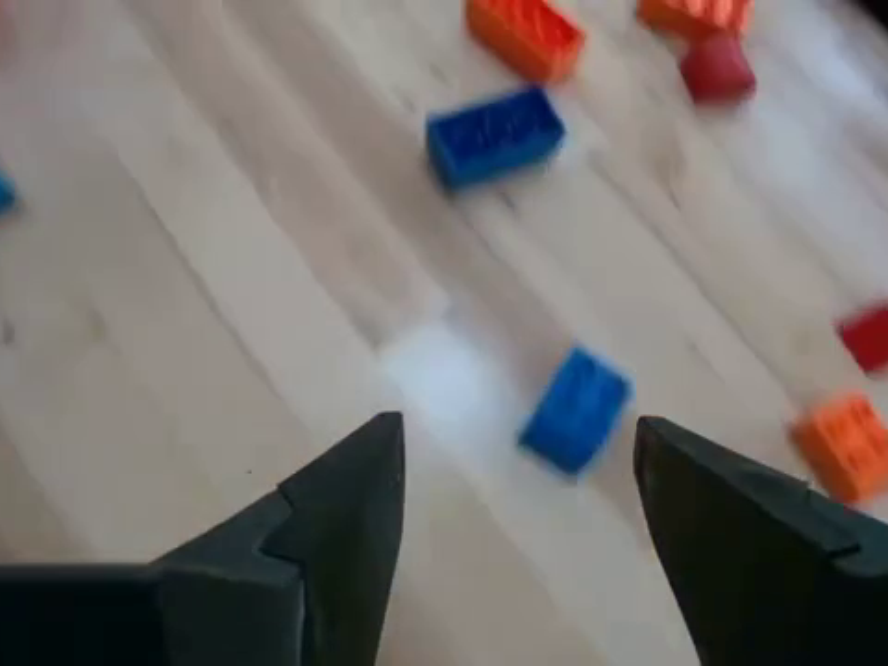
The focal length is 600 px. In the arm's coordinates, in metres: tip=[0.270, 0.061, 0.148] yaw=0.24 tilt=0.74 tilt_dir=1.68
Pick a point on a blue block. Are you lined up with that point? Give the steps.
Blue block: at (498, 135)
Where the gripper would land if lowered vertically: (450, 513)
Offset right in the picture ≈ 0.018 m
Offset up in the picture ≈ 0.177 m
Picture right, in the arm's axes = (cos(yaw), sin(yaw)) = (cos(0.24), sin(0.24)) = (0.971, 0.238)
Picture up, in the arm's axes = (-sin(yaw), cos(yaw)) = (-0.238, 0.971)
Move = offset right × picture right + offset up × picture up = 0.018 × (0.971, 0.238) + 0.177 × (-0.238, 0.971) = (-0.025, 0.176) m
Target = tip + move = (0.270, 0.061) + (-0.025, 0.176) = (0.245, 0.237) m
Distance to move = √((-0.025)² + 0.176²) = 0.178 m
Lined up (within 0.02 m)? 0.178 ≥ 0.02, so no
